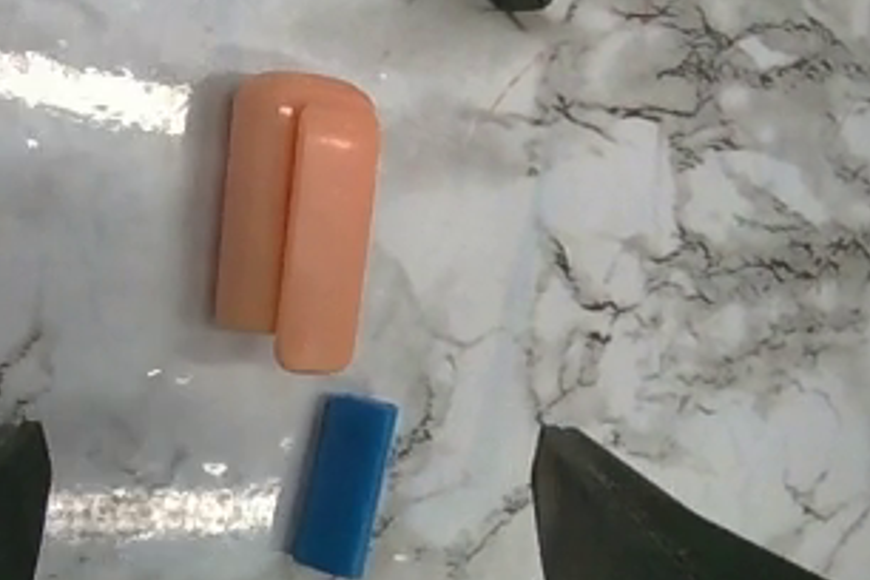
Prompt: How far away from the viewer does the smaller blue pen cap located at (x=339, y=481) sit (millimeters)? Reply in plain English.
Response: That's 189 mm.

Prompt: Width of the smaller blue pen cap located at (x=339, y=481) please. In millimeters, please. Reply in plain English.
Response: Somewhere near 16 mm.

Prompt: Guess the length of the smaller blue pen cap located at (x=339, y=481). In millimeters, please. Reply in plain English.
Response: Around 31 mm long.

Prompt: Please report the distance between the lens and the orange pen cap located at (x=294, y=220). In millimeters, please. Reply in plain English.
Response: Estimated at 165 mm.

